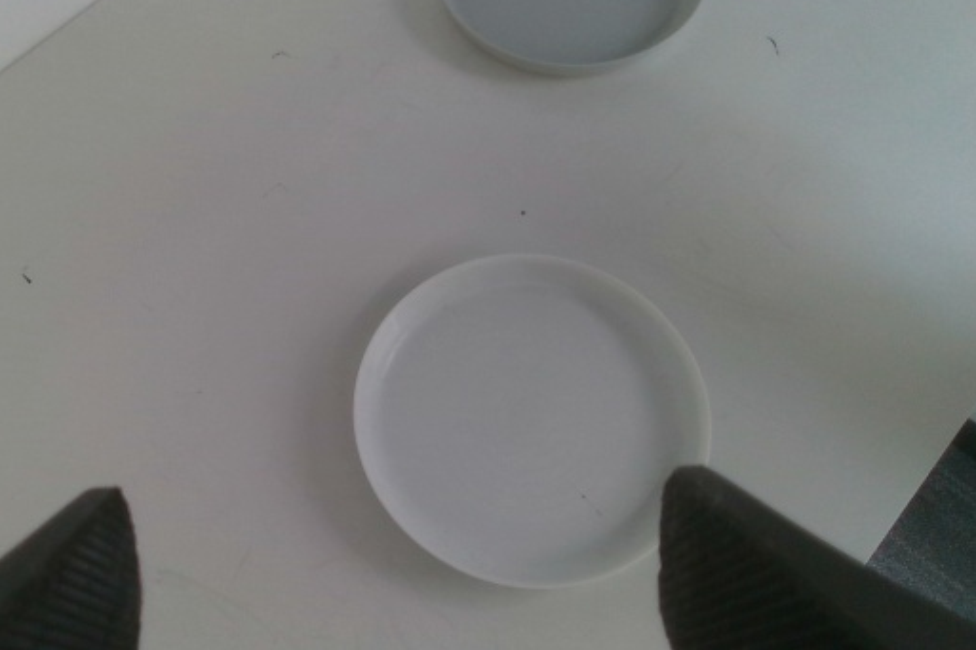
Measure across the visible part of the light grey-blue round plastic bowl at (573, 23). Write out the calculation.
Physical size ≈ 14.8 cm
Edges: (461, 30), (678, 30)
Size in pixels = 678 - 461 = 217 px
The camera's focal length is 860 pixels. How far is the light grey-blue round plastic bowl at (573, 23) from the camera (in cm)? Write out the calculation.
Distance from the camera = focal length × physical size / size in pixels = 860 × 14.8 / 217 = 58.7 cm
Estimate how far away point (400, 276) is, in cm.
52.6
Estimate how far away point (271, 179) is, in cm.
56.5
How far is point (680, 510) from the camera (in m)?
0.11
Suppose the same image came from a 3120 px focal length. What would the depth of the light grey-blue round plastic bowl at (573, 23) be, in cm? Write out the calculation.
Distance from the camera = focal length × physical size / size in pixels = 3120 × 14.8 / 217 = 212.8 cm
